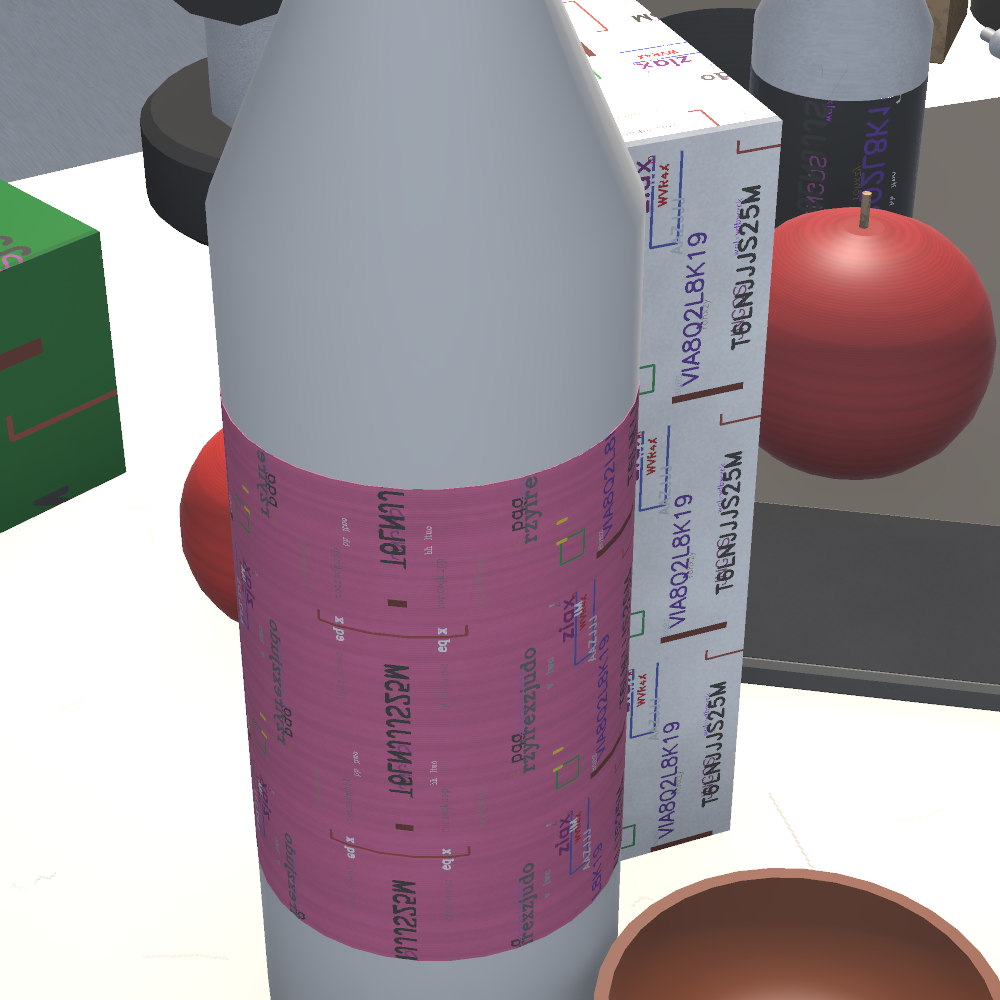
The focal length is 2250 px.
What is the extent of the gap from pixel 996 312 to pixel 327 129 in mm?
420

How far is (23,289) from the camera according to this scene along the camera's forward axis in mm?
602

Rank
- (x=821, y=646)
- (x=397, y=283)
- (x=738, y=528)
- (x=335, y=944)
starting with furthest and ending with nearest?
(x=821, y=646) → (x=738, y=528) → (x=335, y=944) → (x=397, y=283)

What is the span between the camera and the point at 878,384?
23.76 inches

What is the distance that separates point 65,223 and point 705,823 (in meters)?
0.243

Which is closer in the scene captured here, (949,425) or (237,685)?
(237,685)

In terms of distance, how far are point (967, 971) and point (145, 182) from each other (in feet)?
1.550

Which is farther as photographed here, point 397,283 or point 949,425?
point 949,425

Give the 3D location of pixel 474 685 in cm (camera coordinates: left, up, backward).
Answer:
(0.5, -3.3, -40.2)

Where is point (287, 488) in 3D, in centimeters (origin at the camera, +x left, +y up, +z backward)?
(3.7, 0.2, -38.7)

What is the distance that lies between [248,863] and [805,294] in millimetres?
217

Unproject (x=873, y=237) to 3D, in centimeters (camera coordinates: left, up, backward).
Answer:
(-10.2, 7.2, -61.5)

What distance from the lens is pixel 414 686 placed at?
1.315ft

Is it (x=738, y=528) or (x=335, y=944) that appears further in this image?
(x=738, y=528)

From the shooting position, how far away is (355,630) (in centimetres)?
39.7

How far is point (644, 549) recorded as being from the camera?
0.472m

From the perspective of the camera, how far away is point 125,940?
499mm

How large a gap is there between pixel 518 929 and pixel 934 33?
1.851 feet

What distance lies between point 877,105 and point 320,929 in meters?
0.329

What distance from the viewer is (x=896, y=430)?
0.611 meters

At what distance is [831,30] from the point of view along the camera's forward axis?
649mm

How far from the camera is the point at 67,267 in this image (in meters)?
0.610

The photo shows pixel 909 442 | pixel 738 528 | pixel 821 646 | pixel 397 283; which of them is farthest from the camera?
pixel 909 442
